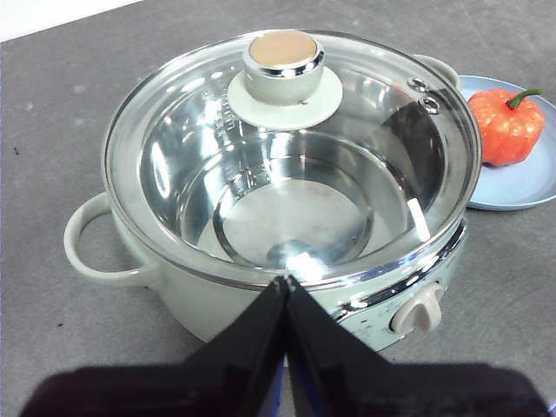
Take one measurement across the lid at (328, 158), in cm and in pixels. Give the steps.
True size ≈ 23.3 cm
Endpoints: (102, 158), (479, 158)
Size in pixels = 479 - 102 = 377 px
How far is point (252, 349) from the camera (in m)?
0.084
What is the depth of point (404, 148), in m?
0.299
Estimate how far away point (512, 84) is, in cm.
46.6
